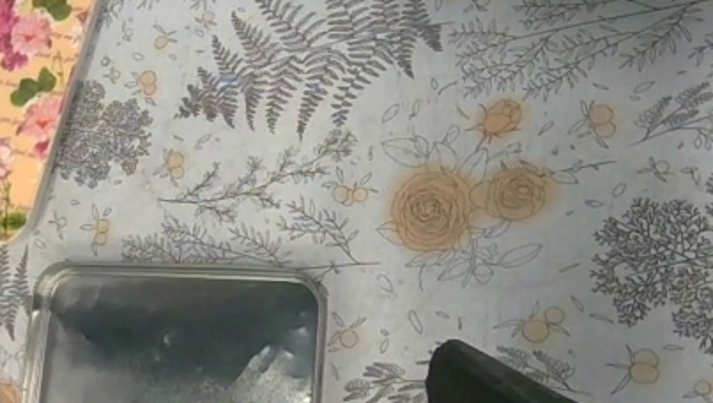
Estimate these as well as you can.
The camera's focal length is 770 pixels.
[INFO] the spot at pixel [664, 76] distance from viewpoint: 0.388 meters
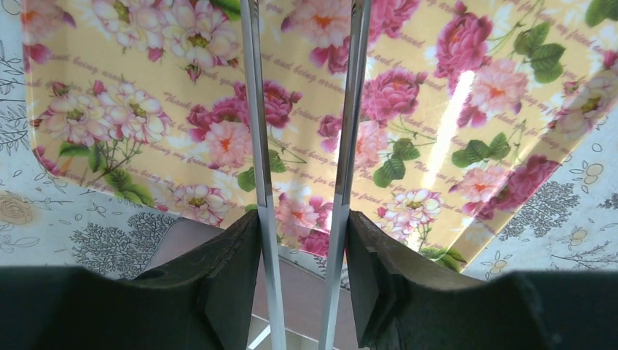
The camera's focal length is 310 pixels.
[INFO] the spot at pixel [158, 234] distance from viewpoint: 0.233 meters
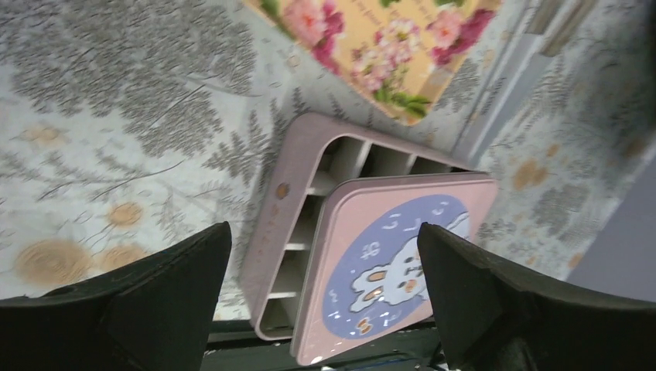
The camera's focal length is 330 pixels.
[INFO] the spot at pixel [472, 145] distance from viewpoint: 0.359 meters
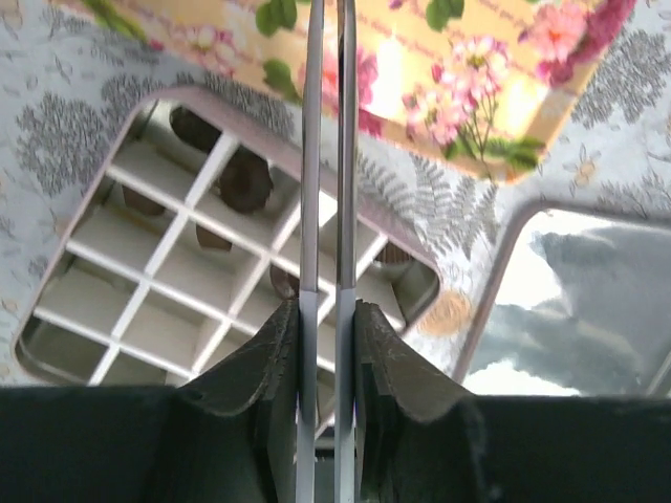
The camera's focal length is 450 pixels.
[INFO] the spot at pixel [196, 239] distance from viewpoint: 0.252 meters
